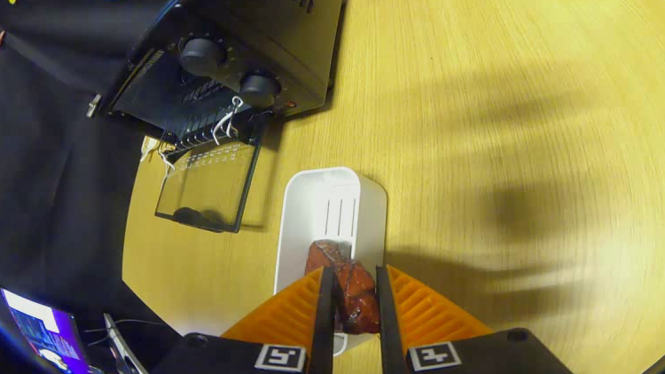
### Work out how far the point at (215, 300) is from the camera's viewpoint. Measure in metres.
0.350 metres.

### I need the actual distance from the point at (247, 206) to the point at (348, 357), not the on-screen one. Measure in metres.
0.222 metres.

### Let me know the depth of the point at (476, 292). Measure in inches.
6.6 inches.

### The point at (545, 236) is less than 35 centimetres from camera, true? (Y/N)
Y.

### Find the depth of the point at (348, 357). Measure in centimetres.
21.2 centimetres.

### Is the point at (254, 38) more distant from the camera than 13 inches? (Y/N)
N.

